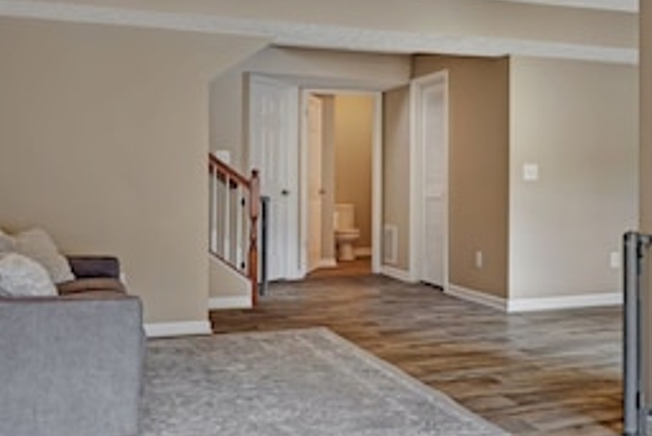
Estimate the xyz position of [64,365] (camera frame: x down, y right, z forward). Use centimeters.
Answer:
(57, -98, 350)

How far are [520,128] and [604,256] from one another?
1417 millimetres

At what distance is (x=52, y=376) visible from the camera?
3.48m

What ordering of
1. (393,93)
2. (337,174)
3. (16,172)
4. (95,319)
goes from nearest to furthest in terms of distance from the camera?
(95,319)
(16,172)
(393,93)
(337,174)

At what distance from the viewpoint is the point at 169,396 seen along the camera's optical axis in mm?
4391

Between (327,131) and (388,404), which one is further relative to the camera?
(327,131)

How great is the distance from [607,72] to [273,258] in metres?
3.98

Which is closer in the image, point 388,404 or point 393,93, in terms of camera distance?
point 388,404

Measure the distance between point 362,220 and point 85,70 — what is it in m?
6.50

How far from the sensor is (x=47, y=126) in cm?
590

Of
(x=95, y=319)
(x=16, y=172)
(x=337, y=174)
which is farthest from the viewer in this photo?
(x=337, y=174)

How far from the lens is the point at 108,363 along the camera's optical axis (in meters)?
3.53

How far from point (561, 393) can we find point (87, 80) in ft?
12.3

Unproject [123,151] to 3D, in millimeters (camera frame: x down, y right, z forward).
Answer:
(-454, -1333, 6078)

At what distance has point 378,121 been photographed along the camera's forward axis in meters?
9.68

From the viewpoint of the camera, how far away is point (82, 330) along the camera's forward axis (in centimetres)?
350

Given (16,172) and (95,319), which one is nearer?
(95,319)

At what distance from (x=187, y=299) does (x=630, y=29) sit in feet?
12.7

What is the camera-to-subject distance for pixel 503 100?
708 cm

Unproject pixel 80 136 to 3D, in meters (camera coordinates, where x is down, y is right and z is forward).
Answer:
(-0.55, -1.59, 5.98)

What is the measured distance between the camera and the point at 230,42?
6.10 metres

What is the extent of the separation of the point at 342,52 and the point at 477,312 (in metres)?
3.28

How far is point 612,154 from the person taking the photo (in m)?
7.27
